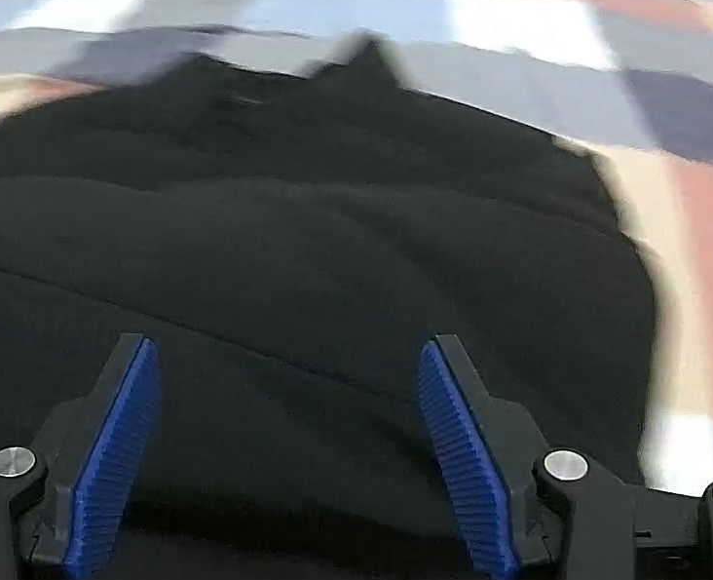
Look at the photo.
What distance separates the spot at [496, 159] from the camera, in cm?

approx. 35.7 centimetres

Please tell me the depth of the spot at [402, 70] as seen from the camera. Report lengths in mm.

approx. 551 millimetres

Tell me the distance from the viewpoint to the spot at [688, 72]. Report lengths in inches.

approx. 21.3 inches

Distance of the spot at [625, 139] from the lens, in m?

approx. 0.460 metres

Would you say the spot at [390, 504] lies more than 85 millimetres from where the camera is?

yes

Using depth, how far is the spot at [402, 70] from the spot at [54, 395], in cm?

approx. 46.3 centimetres

